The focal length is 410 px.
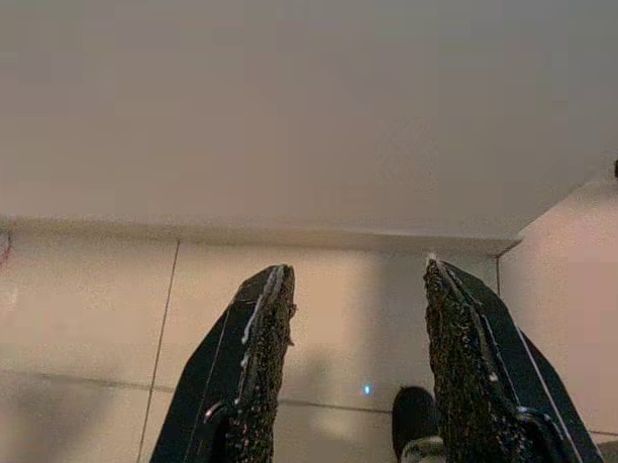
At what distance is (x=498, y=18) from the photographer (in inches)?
10.42

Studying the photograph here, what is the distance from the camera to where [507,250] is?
704mm

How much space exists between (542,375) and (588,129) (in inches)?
15.11

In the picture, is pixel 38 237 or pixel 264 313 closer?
pixel 264 313

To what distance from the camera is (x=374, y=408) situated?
662 millimetres

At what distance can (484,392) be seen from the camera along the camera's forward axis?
0.229ft

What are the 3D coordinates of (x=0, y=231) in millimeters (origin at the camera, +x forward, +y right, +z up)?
(828, -625, 0)

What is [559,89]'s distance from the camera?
321mm

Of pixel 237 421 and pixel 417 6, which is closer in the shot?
pixel 237 421

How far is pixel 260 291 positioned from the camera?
0.300ft

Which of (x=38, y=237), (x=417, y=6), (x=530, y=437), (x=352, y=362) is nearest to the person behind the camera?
(x=530, y=437)

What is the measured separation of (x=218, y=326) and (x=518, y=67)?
0.316m

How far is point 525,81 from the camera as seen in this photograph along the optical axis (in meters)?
0.317

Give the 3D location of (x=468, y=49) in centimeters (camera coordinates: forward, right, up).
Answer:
(29.3, 11.5, 13.1)

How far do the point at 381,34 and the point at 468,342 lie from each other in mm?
266

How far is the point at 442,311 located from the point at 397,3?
236mm

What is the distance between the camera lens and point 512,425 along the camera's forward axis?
6.3 centimetres

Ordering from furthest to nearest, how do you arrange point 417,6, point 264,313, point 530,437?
point 417,6
point 264,313
point 530,437

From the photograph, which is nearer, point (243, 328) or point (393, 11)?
point (243, 328)

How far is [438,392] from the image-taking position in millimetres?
98

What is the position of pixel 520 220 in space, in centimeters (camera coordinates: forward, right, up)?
(59.1, 30.7, 1.6)
